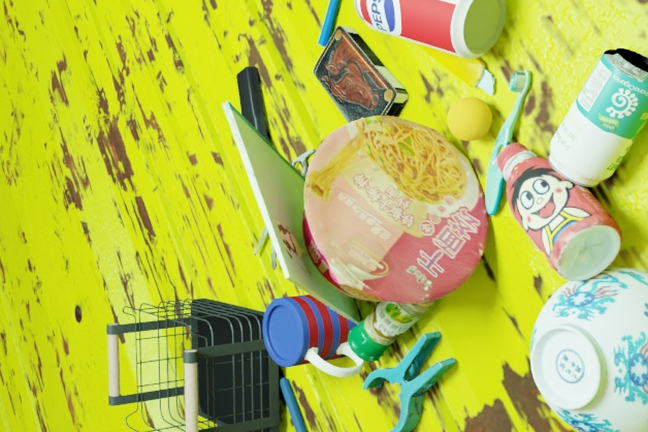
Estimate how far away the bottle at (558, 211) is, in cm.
77.9
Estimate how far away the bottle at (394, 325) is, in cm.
95.7
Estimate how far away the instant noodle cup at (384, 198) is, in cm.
87.8
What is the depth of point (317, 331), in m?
0.989
